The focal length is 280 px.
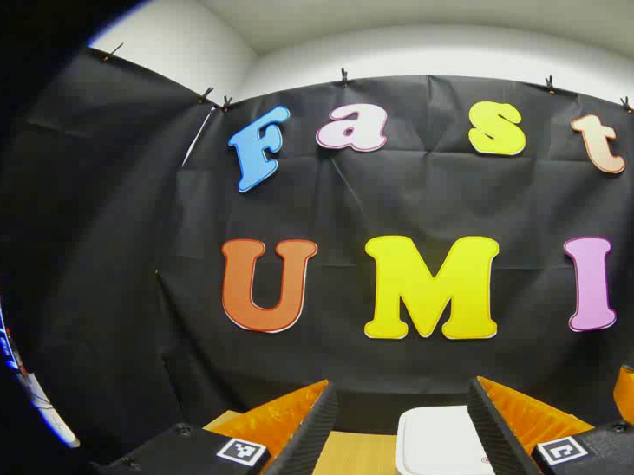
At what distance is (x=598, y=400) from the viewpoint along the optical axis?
0.32m

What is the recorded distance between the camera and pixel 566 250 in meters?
0.51

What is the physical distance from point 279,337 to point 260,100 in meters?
1.07

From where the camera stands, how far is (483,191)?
2.279 feet

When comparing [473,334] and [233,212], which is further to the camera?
[233,212]

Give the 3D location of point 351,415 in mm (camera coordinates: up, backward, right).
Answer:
(-582, -655, 57)

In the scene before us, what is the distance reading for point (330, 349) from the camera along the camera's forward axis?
0.72 metres

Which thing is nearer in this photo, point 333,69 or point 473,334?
point 473,334

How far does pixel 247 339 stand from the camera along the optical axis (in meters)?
0.82

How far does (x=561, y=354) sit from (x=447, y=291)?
1.249 ft

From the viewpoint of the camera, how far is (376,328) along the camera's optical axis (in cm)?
69.1

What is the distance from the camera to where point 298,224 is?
0.86 m

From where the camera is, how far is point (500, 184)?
679mm

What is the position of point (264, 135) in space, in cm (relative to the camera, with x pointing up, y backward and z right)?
(44.9, -102.7, -23.2)

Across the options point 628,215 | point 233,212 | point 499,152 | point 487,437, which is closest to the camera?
point 487,437

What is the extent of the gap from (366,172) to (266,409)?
80.1 cm

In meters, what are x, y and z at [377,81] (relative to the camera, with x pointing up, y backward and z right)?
(0.687, -0.904, 0.170)

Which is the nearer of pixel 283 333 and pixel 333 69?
pixel 283 333

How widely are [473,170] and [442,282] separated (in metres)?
0.40

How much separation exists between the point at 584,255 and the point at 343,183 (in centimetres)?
74.2

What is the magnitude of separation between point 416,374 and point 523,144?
0.88m

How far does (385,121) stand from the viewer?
0.86m

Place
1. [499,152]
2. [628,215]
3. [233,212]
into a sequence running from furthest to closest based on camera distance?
[233,212]
[499,152]
[628,215]
